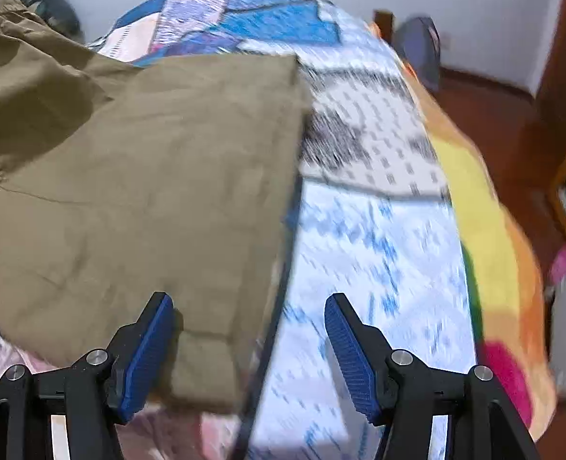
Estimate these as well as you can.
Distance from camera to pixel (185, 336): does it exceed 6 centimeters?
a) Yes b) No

a)

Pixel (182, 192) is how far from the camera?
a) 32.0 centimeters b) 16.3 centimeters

b)

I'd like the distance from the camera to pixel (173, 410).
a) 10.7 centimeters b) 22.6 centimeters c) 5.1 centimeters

a)

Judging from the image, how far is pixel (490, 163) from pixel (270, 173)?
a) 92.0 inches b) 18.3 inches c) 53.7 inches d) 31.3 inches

c)

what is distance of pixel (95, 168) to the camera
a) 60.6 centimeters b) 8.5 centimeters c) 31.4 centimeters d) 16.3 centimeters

d)

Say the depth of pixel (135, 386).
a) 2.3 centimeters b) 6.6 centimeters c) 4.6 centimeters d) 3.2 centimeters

b)

